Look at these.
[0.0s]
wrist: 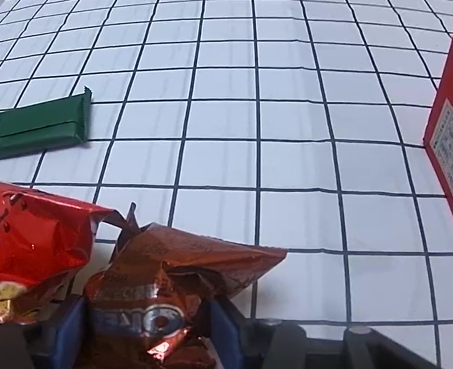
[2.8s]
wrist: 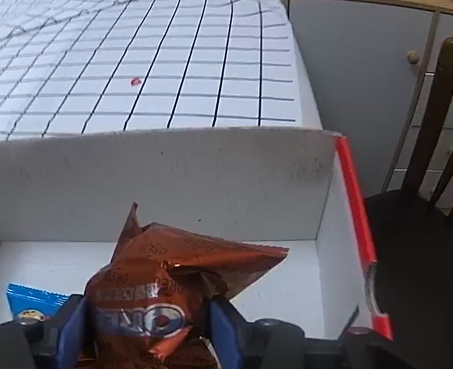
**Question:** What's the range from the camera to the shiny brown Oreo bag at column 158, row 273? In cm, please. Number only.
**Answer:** 12.6

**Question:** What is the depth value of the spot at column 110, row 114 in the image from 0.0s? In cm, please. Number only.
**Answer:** 28.3

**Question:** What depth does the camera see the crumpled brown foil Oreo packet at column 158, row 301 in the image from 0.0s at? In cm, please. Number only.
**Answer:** 12.2

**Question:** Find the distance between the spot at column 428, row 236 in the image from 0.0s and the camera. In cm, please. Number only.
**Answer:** 21.2

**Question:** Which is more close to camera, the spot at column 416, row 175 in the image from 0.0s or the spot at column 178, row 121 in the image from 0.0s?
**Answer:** spot at column 416, row 175 in the image from 0.0s

